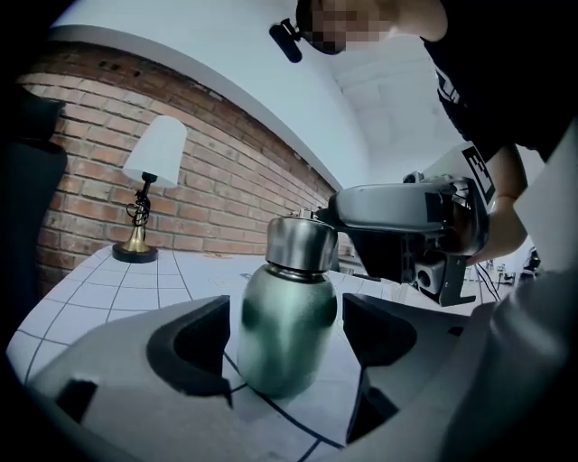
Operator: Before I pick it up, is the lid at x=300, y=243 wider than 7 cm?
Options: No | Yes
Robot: No
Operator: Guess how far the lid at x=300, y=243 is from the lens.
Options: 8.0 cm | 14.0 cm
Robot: 8.0 cm
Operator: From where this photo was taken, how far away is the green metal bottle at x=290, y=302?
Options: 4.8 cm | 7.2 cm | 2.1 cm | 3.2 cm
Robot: 7.2 cm
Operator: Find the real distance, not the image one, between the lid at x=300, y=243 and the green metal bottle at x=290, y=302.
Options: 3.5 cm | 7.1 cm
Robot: 3.5 cm
